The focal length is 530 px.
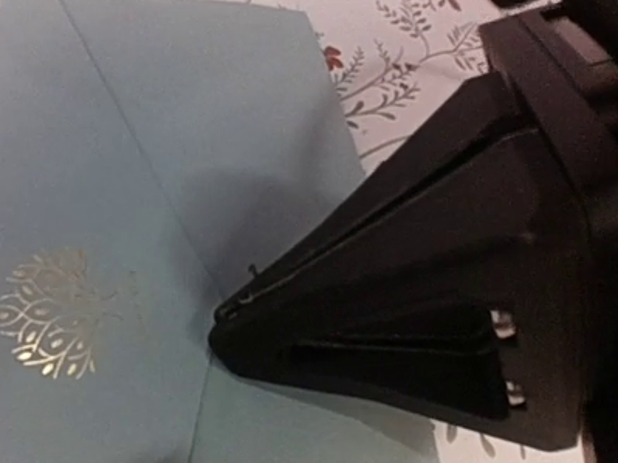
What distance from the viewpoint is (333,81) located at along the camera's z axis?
0.179 meters

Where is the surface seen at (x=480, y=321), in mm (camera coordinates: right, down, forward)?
(39, 20, 113)

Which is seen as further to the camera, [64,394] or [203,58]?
[203,58]

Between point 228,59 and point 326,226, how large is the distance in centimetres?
8.9

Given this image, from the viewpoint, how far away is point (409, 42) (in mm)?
209

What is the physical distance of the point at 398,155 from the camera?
0.316 feet

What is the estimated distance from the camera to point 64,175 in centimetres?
12.5

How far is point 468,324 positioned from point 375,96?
98mm

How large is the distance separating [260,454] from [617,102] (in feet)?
0.332

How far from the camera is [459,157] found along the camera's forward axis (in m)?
0.083

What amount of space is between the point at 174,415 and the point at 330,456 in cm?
3.9

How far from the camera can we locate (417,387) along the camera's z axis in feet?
0.345

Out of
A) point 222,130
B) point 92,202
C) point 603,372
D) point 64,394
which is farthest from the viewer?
point 222,130

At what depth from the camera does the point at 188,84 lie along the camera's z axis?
0.154 metres

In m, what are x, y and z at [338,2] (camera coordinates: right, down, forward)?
(0.014, -0.093, 0.203)

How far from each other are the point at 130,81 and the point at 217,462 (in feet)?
0.357

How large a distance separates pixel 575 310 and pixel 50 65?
0.146 meters

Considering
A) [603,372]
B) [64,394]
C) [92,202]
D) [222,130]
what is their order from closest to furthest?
[603,372] < [64,394] < [92,202] < [222,130]

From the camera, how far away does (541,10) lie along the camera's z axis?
4.08 inches

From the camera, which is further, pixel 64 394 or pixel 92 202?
pixel 92 202

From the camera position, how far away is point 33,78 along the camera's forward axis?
134mm

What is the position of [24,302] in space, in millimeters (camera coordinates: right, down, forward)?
(-65, 16, 107)

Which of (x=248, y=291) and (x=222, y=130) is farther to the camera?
(x=222, y=130)
